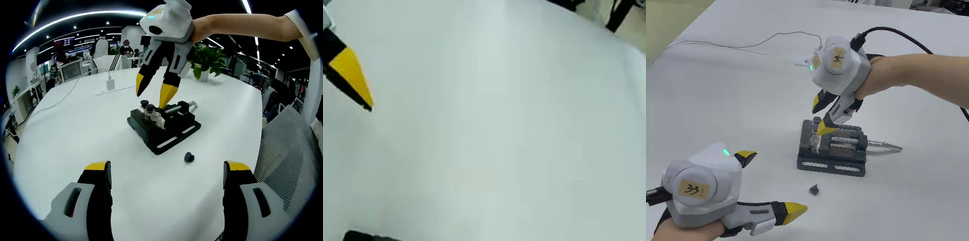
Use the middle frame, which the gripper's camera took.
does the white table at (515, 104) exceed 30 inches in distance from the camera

No

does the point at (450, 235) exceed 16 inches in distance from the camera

No

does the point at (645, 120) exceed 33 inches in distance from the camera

No

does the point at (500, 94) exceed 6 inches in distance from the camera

Yes

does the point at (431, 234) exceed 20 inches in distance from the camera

No

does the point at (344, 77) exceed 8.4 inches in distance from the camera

No

